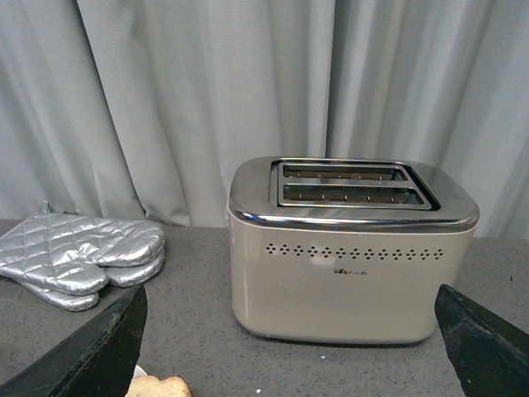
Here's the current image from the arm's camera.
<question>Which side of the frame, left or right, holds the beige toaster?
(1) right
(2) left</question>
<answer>1</answer>
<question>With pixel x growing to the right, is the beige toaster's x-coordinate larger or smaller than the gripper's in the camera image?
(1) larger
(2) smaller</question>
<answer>1</answer>
